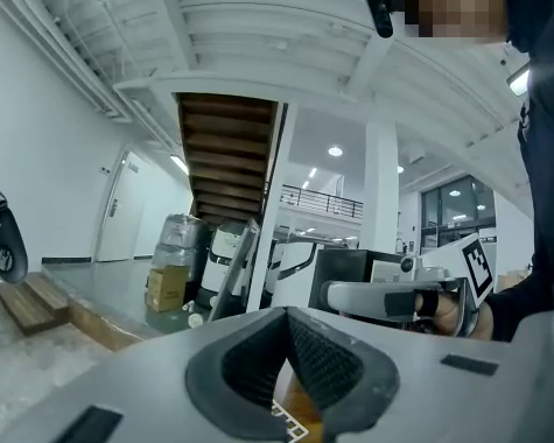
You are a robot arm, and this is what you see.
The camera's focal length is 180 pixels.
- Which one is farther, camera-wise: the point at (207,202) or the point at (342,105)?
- The point at (207,202).
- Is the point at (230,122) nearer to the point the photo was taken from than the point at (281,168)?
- No.
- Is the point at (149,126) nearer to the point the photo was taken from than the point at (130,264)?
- Yes.
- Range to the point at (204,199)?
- About 3.01 m.
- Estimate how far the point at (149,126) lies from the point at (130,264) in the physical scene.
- About 2.48 m.
